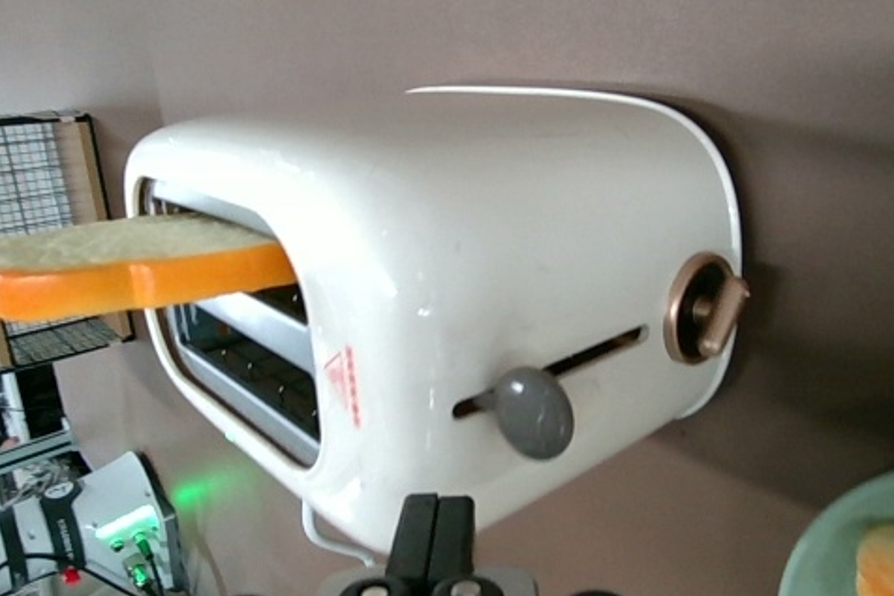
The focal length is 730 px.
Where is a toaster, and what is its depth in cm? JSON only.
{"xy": [517, 298], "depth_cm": 19.2}
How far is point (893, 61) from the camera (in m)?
0.226
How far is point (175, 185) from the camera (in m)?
0.272
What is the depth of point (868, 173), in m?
0.238
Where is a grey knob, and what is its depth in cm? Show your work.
Position in the image: (530, 403)
Opposite edges: (506, 375), (562, 450)
Apparent span = √((562 − 506)² + (450 − 375)²) = 94 px
Physical span ≈ 2.3 cm
Depth = focal length × physical span ÷ apparent span = 730 × 2.3 ÷ 94 = 17.9 cm
